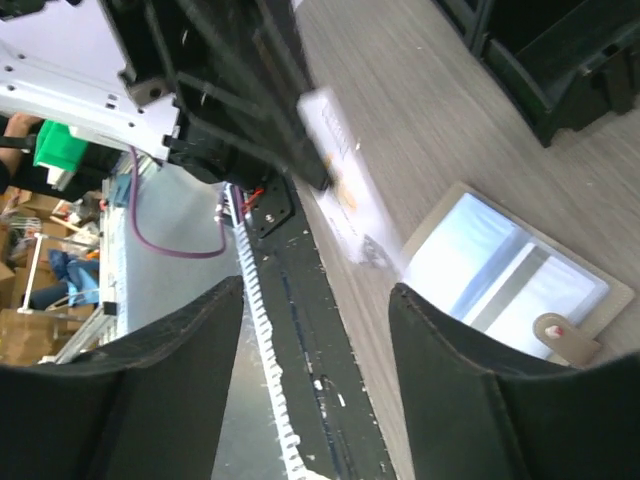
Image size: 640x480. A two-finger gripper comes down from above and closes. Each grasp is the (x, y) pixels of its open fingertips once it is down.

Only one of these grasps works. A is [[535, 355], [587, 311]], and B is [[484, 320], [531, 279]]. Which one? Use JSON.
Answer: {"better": "A", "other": "misses"}

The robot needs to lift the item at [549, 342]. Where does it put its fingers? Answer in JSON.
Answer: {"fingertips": [[539, 356], [585, 312]]}

